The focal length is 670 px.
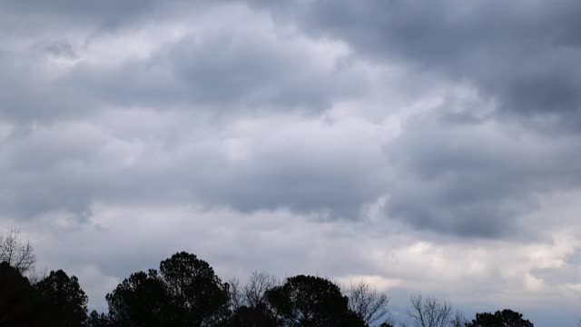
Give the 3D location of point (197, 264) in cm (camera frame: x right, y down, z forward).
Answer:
(-1077, 1171, 7806)

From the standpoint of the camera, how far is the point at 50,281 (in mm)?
74625

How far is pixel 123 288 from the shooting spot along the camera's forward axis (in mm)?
77125

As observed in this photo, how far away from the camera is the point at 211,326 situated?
256 feet

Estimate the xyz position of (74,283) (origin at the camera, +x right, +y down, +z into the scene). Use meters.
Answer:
(-24.33, 13.57, 76.12)

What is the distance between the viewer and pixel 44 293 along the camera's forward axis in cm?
6856

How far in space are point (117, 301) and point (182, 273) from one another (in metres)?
7.95

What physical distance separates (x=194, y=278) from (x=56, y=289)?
49.7 ft

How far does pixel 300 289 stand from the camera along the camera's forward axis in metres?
77.6

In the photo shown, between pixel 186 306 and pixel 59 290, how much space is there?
1407cm

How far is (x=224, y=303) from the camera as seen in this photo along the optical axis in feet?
259

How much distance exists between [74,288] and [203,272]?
14471 millimetres

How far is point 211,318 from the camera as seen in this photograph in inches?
3054

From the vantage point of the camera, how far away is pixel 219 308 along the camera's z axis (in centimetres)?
7800

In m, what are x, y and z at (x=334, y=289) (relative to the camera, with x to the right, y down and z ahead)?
(5.10, 14.56, 78.12)

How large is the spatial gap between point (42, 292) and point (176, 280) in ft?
47.9

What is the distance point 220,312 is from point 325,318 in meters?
12.3

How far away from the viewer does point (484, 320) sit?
76.6 meters
